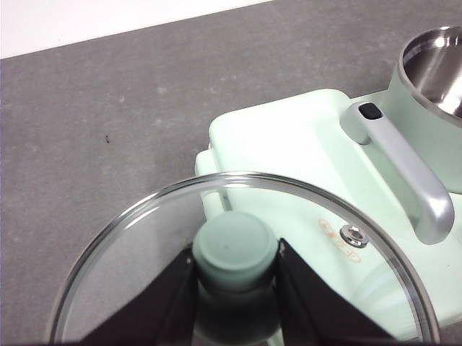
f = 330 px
quick depth q: does the chrome handle need to go farther from the cam or closer to the cam to get to the lid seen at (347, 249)?

closer

Moving the chrome handle toward the lid: is that a move to the left or to the right in this view?

left

Which direction in the image, down or up, should the lid be moved toward the chrome handle?

up

